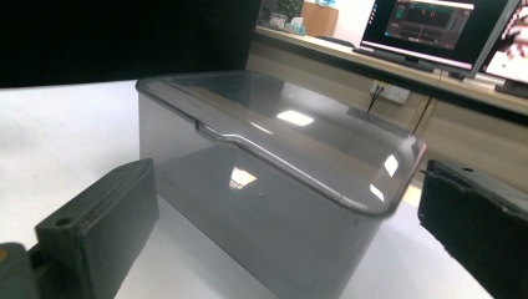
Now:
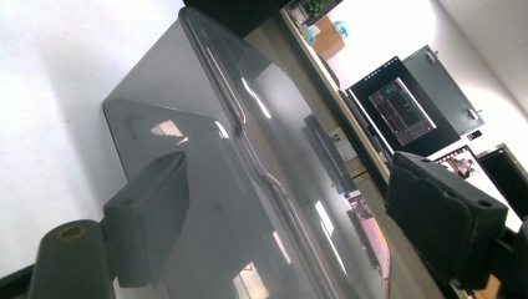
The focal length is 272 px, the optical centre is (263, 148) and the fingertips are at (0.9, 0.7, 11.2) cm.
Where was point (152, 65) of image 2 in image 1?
[151, 130]
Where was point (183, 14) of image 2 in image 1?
[139, 87]
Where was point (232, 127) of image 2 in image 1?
[194, 126]
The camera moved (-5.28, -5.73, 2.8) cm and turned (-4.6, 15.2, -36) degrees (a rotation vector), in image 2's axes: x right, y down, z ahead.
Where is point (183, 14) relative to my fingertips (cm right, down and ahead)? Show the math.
Match in image 1: (139, 87)
Lens distortion: small
With the camera's turn undone = (139, 87) rotated by (4.6, -15.2, 36) degrees = (120, -44)
Shift in x = 120 − 183 = -63 px
Pixels from centre = 120 − 263 = -143 px
Depth = (focal length × move right − pixels from centre × move ahead) / shift = (272 × (-5.28) − (-143) × 2.8) / (-63) = (-1436.16 − (-400.4)) / (-63) = -1035.76 / (-63) = 16.4 cm
Right of the camera ≈ -4.9 cm
Down from the camera ≈ -8.2 cm
From the fingertips = (right, down, depth) − fingertips = (-4.9, -8.2, 16.4) − (0.9, 0.7, 11.2) = (-5.8, -8.9, 5.2) cm
Would closing now pinch that exact spot? no
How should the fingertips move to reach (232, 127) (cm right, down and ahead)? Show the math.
Match in image 1: (194, 126)
Lens distortion: small
With the camera's turn undone = (194, 126) rotated by (4.6, -15.2, 36) degrees = (151, 37)
Shift in y = 37 − 127 = -90 px
Pixels from centre = 37 − 148 = -111 px
Depth = (focal length × move down − pixels from centre × move ahead) / shift = (272 × (-5.73) − (-111) × 2.8) / (-90) = (-1558.56 − (-310.8)) / (-90) = -1247.76 / (-90) = 13.9 cm
Right of the camera = (x − centre x) × depth / focal length = (232 − 263) × 13.9 / 272 = -1.6 cm
Down from the camera = (y − centre y) × depth / focal length = (127 − 148) × 13.9 / 272 = -1.1 cm
From the fingertips = (right, down, depth) − fingertips = (-1.6, -1.1, 13.9) − (0.9, 0.7, 11.2) = (-2.5, -1.8, 2.7) cm
Would closing now pinch that exact spot? no
